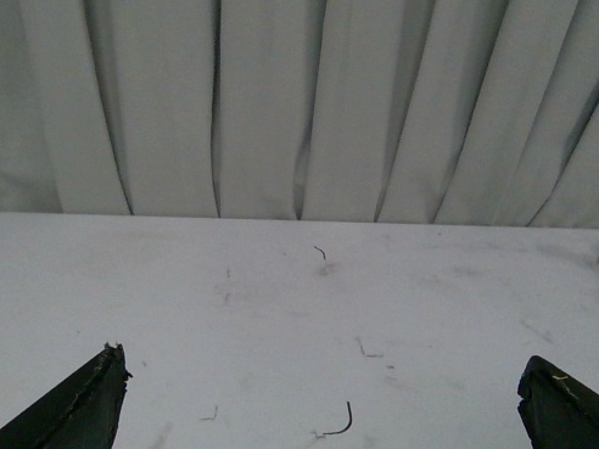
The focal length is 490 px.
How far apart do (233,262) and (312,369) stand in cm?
19.9

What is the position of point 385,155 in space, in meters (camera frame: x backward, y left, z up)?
(-0.653, -0.113, 0.091)

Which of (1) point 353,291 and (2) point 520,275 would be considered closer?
(1) point 353,291

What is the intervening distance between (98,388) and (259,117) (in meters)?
0.55

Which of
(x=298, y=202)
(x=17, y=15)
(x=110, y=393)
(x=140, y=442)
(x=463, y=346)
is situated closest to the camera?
(x=110, y=393)

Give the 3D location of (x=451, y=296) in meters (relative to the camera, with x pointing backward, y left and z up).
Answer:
(-0.572, -0.176, -0.084)

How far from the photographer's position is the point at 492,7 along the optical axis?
57.0cm

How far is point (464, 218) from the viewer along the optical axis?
0.72 metres

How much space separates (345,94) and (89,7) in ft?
1.00

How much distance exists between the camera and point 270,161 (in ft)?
2.11

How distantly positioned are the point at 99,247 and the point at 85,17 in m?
0.27

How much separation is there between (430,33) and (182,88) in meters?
0.29

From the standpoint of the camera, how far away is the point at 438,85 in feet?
1.97

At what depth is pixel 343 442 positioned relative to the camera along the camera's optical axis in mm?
381

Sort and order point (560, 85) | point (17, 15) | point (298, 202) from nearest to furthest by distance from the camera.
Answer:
1. point (17, 15)
2. point (560, 85)
3. point (298, 202)

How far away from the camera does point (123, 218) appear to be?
0.68 m

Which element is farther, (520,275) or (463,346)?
(520,275)

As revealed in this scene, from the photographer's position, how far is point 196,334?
1.589 ft

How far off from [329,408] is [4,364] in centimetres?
30.3

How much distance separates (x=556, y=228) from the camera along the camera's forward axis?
0.74 meters

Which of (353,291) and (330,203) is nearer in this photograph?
(353,291)

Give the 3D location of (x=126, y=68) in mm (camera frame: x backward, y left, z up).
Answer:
(-561, 202, 181)

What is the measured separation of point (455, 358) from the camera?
47.8 cm
